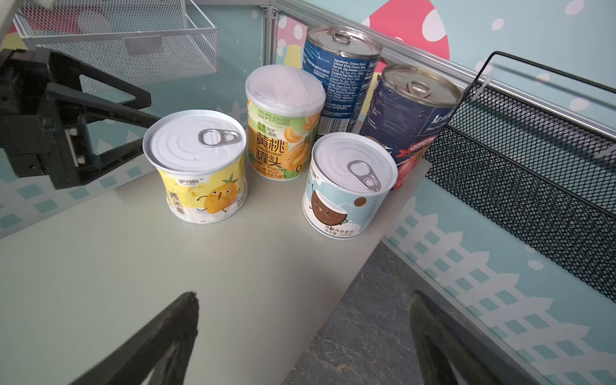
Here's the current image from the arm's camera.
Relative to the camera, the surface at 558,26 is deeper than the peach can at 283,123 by 10.6 centimeters.
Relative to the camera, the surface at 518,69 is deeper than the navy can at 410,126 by 14.1 centimeters.
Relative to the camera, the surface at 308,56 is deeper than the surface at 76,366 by 10.7 centimeters.
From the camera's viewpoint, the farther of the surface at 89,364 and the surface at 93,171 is the surface at 93,171.
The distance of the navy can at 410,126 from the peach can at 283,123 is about 11.4 centimeters.
